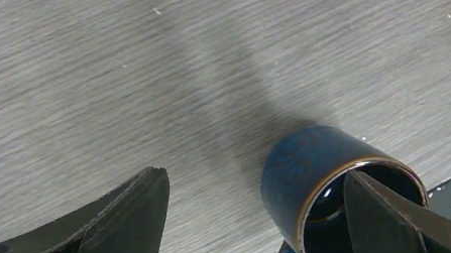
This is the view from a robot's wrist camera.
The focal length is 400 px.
How far across, left or right, is the small dark-blue cup seen at (294, 174) from the jaws? Give it in mm. Number only. Positive means right.

17

how far do the fingers have to go forward to get to the small dark-blue cup seen at (294, 174)
Give it in mm. Number only.

21

